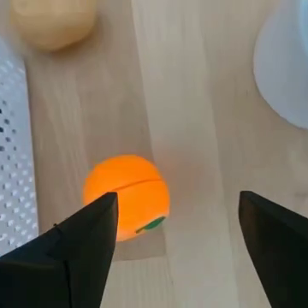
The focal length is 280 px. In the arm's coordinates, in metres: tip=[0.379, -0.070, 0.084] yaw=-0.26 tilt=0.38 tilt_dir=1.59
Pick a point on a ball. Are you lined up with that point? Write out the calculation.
Ball: pixel (127, 197)
Where the gripper would land: (179, 181)
Gap right in the picture ≈ -0.030 m
Gap up in the picture ≈ -0.006 m
Picture right, in the arm's axes = (cos(yaw), sin(yaw)) = (cos(-0.26), sin(-0.26)) = (0.966, -0.257)
Picture up, in the arm's axes = (-sin(yaw), cos(yaw)) = (0.257, 0.966)
Move = gap right · picture right + gap up · picture up = -0.030 · (0.966, -0.257) + (-0.006) · (0.257, 0.966) = (-0.031, 0.002) m
Goal = tip + move = (0.379, -0.070) + (-0.031, 0.002) = (0.348, -0.068) m
Distance to move = √((-0.031)² + 0.002²) = 0.031 m
Lined up (within 0.02 m)? 0.031 ≥ 0.02, so no
